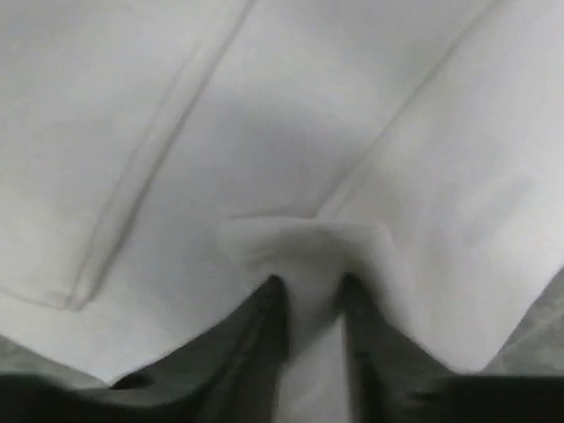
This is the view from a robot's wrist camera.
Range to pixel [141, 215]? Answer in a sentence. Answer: Measured from the camera, pixel [141, 215] is 143 mm away.
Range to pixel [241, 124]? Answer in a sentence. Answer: Seen from the camera, pixel [241, 124] lies at a depth of 140 mm.
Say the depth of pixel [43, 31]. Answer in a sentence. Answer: Pixel [43, 31] has a depth from the camera of 128 mm.
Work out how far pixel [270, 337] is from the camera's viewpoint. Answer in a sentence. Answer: Pixel [270, 337] has a depth from the camera of 126 mm.
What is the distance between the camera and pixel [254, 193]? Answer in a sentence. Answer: Looking through the camera, pixel [254, 193] is about 145 mm away.
